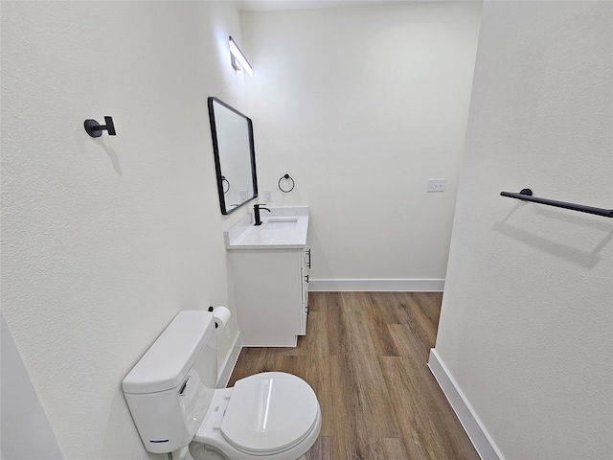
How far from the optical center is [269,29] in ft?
7.18

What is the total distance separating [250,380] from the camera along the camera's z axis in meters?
1.17

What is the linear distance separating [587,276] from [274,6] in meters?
2.58

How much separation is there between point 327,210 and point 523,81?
5.74 ft

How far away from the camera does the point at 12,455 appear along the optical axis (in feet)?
1.56

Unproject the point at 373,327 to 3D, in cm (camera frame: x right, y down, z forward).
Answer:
(57, 83, 222)

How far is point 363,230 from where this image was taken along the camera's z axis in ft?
8.63

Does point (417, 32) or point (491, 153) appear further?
point (417, 32)

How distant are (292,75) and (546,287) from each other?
7.50 ft

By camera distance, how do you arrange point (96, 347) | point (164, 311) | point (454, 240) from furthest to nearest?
point (454, 240), point (164, 311), point (96, 347)

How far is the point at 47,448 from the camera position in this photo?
0.54m

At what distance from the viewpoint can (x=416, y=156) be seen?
7.86 ft

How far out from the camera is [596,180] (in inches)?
29.1

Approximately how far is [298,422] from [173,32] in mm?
1693

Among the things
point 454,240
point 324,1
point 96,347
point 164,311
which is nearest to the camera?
point 96,347

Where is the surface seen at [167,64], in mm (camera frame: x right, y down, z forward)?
(-576, -683, 1067)

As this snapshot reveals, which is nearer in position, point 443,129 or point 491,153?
point 491,153

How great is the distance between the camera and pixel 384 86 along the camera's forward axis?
7.41 ft

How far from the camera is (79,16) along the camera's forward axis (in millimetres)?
650

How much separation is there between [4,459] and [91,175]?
59cm

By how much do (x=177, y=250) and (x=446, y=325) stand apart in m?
1.56

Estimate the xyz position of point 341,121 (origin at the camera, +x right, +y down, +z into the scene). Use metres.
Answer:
(0.32, -0.99, 2.35)

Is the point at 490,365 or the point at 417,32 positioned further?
the point at 417,32
